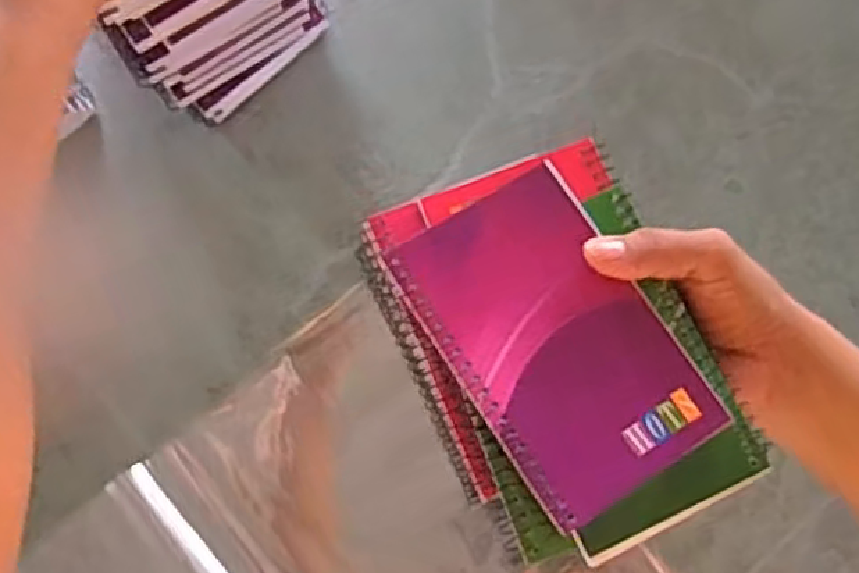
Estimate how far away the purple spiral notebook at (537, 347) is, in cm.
35.7
